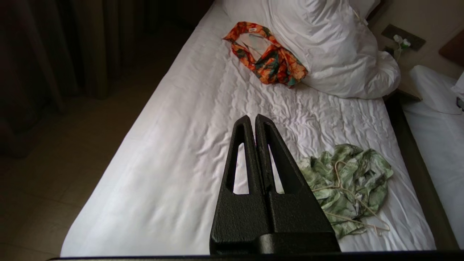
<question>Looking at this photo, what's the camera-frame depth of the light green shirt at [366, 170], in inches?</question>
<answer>36.3 inches</answer>
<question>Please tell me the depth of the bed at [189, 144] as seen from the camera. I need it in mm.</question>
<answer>783 millimeters</answer>
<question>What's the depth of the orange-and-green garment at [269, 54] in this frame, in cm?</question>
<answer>110.2 centimeters</answer>
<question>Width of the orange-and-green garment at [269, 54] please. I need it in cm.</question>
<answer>19.1 centimeters</answer>
